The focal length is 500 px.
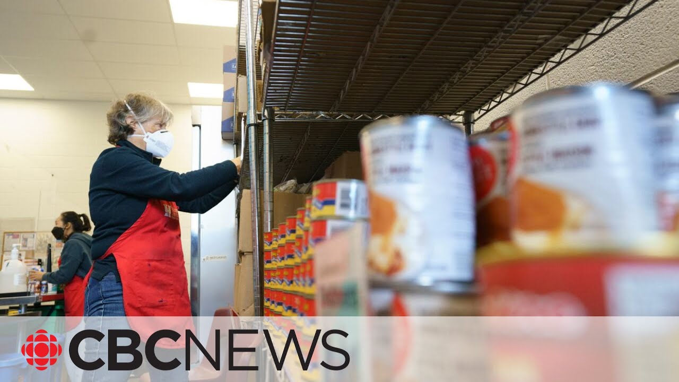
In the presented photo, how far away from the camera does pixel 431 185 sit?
0.46m

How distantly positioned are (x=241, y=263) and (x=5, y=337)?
2.78m

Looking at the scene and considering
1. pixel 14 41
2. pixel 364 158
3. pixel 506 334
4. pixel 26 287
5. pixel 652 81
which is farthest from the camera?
pixel 14 41

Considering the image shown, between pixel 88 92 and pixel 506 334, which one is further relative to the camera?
pixel 88 92

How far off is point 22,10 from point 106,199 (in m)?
3.25

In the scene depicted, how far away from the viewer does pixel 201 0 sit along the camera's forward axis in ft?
13.6

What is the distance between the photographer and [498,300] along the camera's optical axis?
34 centimetres

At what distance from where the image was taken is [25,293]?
11.6 feet

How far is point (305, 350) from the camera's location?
0.81m

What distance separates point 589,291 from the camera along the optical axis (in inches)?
11.4

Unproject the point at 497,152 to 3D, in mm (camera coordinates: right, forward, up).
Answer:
(172, 540, 42)

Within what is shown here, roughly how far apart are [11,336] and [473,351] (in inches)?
174

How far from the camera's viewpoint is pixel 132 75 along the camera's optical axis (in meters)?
5.58

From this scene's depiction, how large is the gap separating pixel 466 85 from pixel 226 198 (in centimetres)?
288

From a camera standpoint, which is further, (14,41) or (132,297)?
(14,41)

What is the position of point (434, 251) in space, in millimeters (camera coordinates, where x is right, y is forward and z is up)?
(86, 452, -55)

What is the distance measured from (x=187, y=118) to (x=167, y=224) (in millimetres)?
4938

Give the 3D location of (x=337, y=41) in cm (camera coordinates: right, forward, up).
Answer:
(0, 118, 36)

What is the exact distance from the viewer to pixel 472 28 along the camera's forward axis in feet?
3.69

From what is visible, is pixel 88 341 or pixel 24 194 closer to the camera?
pixel 88 341

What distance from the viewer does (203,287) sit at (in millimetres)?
3930

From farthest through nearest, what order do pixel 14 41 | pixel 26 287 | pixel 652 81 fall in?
pixel 14 41
pixel 26 287
pixel 652 81

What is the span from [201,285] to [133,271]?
2.22 metres
